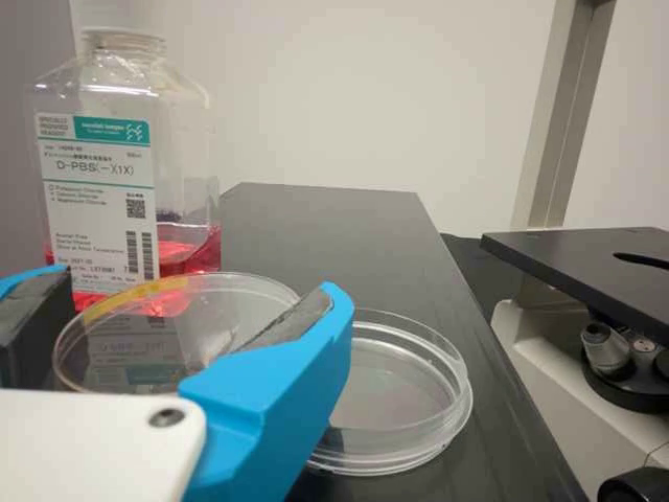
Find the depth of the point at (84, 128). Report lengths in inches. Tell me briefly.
Somewhere near 8.4 in.
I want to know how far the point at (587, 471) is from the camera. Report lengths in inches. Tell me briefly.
Roughly 12.0 in from the viewpoint.
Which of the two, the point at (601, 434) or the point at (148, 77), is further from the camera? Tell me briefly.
The point at (601, 434) is more distant.
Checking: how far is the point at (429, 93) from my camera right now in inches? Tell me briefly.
That's 39.3 in.
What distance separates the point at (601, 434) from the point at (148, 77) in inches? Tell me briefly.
approx 13.2 in
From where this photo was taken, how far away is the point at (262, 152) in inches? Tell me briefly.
42.7 in.
